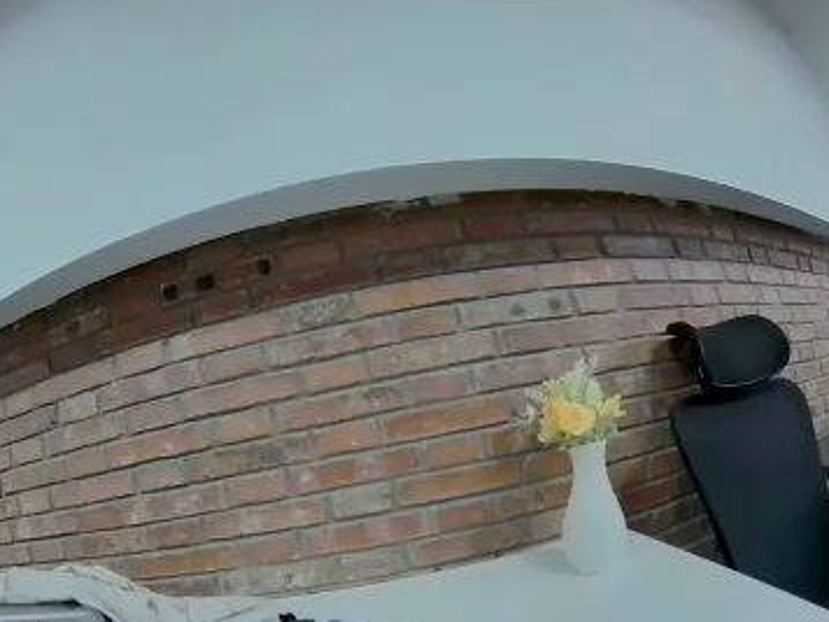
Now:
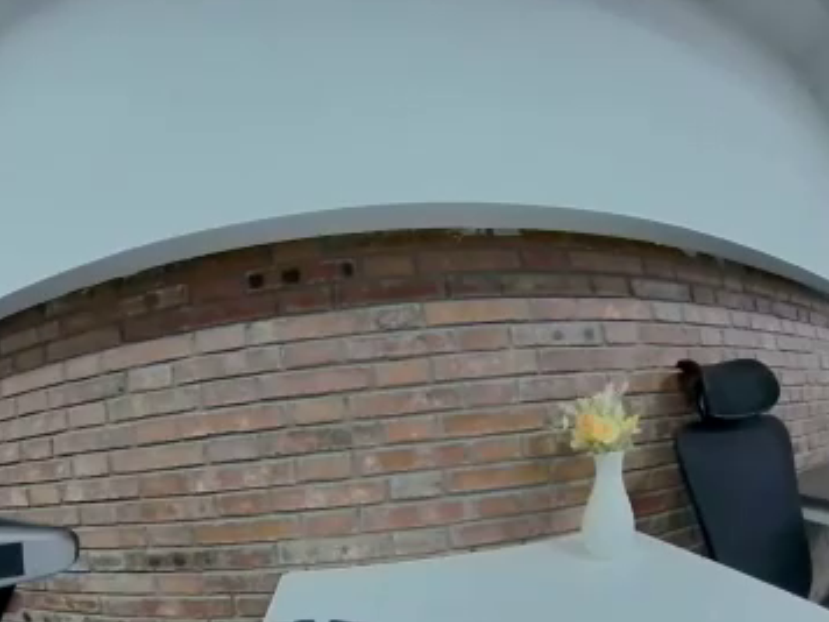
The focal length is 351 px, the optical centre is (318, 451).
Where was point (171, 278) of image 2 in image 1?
[89, 302]
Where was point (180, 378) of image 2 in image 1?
[105, 405]
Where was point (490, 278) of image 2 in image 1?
[428, 254]
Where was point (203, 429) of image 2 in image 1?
[131, 457]
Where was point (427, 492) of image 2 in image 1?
[374, 507]
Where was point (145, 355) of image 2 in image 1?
[72, 384]
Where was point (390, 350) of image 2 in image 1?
[317, 350]
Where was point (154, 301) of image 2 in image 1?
[76, 328]
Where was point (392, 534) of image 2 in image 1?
[340, 557]
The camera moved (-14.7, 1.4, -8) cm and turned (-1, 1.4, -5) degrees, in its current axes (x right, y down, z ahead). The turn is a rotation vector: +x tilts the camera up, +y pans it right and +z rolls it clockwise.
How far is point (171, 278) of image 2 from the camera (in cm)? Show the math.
Same point in image 1: (89, 302)
Lens distortion: too large to triangulate
Estimated depth ≈ 71.4 cm
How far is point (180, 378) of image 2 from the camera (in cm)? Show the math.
Same point in image 1: (105, 405)
Lens distortion: too large to triangulate
Estimated depth ≈ 72.9 cm
